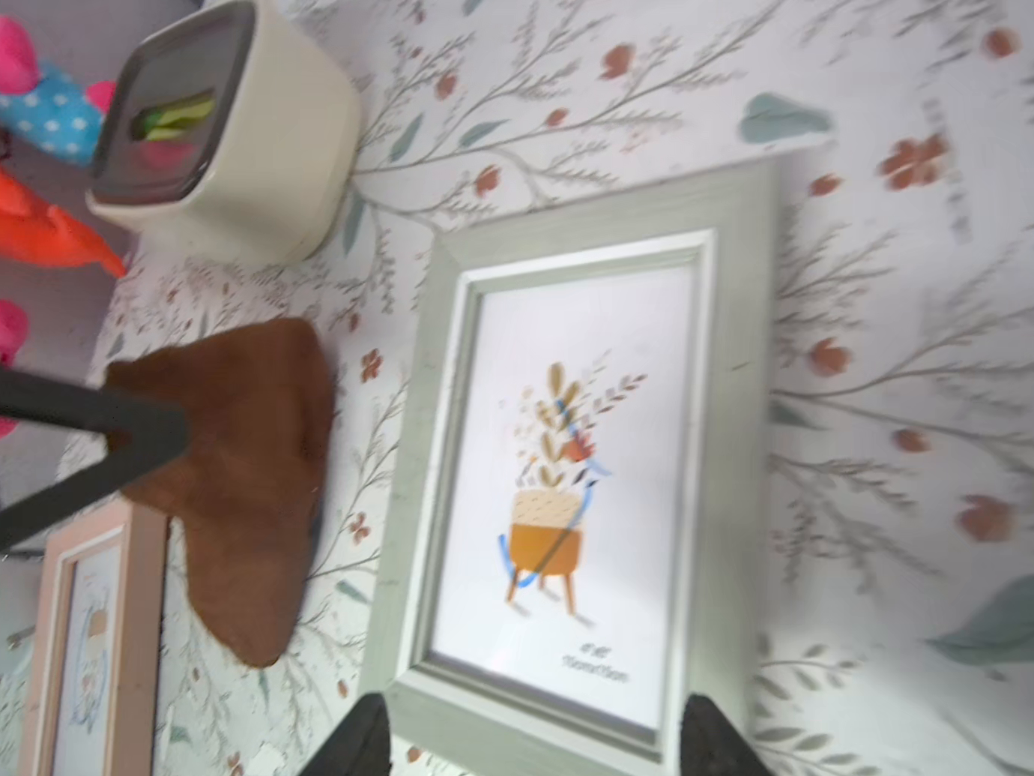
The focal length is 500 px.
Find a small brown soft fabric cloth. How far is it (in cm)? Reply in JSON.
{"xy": [248, 382], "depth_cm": 24.4}
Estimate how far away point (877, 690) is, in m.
0.14
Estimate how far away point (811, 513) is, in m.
0.15
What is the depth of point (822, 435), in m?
0.15
